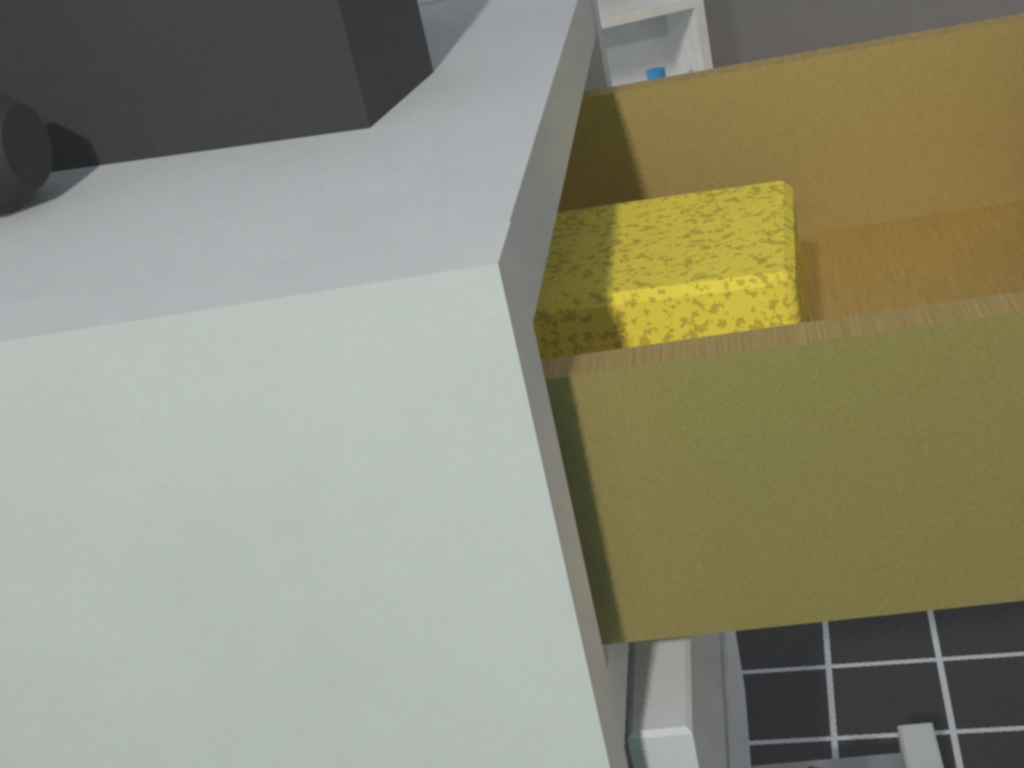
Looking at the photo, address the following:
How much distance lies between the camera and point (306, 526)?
0.211 metres

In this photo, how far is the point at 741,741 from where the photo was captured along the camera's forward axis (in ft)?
1.372

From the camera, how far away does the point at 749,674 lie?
2.170ft

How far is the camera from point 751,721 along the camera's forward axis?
63.1 centimetres

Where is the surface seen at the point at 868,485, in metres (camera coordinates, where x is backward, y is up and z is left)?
(-0.230, -0.017, -0.059)

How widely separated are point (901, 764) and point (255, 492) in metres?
0.349

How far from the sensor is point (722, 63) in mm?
4117

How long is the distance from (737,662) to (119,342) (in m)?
0.311

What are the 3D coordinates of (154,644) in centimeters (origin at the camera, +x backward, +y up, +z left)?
(-22.4, -4.2, 5.8)

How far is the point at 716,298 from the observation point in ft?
0.913

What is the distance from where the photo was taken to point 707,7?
13.330 feet

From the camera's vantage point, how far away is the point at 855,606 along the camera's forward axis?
24.0cm

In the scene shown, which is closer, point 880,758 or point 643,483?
point 643,483

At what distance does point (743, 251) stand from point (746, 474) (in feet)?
0.240

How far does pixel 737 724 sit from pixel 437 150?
228 mm

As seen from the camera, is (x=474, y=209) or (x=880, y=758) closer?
(x=474, y=209)

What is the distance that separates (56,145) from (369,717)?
0.487 feet

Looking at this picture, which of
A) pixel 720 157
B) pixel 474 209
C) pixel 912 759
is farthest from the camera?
pixel 912 759

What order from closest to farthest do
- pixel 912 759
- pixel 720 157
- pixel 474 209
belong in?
pixel 474 209
pixel 720 157
pixel 912 759

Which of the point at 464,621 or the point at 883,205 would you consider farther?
the point at 883,205

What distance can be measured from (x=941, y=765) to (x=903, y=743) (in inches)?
0.64

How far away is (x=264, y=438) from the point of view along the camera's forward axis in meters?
0.205

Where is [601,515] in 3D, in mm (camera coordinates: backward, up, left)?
(-237, -23, -15)
